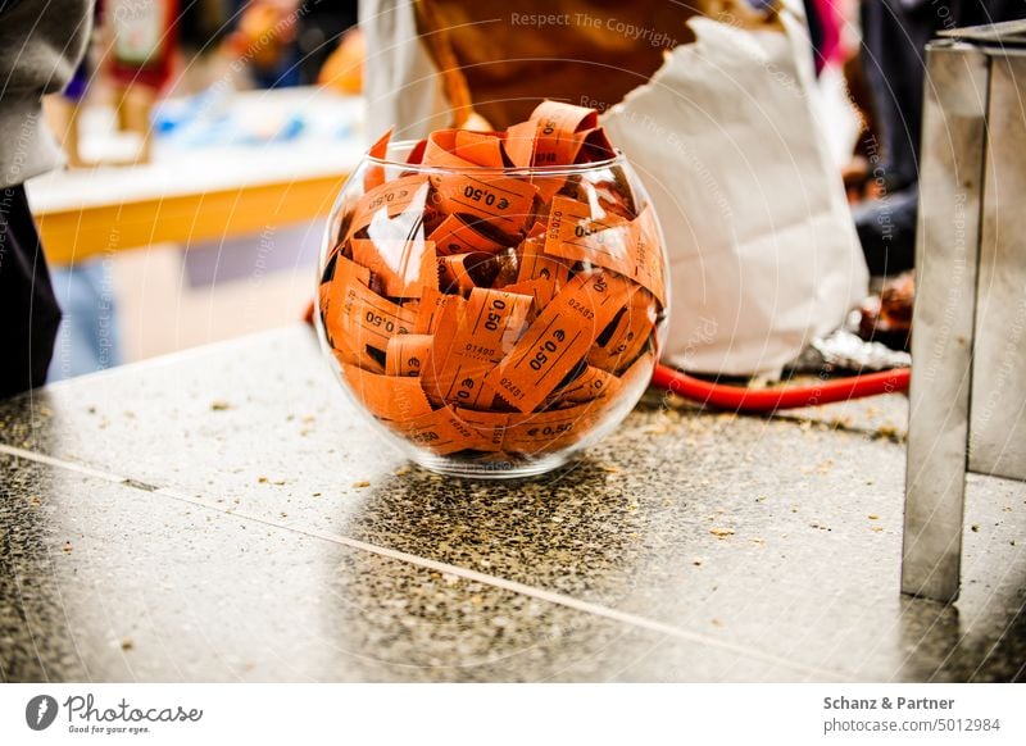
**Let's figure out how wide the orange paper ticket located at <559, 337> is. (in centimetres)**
3.2

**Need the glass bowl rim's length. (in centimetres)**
14.0

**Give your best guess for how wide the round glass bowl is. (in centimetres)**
18.5

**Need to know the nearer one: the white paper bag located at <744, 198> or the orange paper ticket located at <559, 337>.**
orange paper ticket

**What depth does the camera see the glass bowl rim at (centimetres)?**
94.8

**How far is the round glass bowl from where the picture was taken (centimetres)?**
91.1

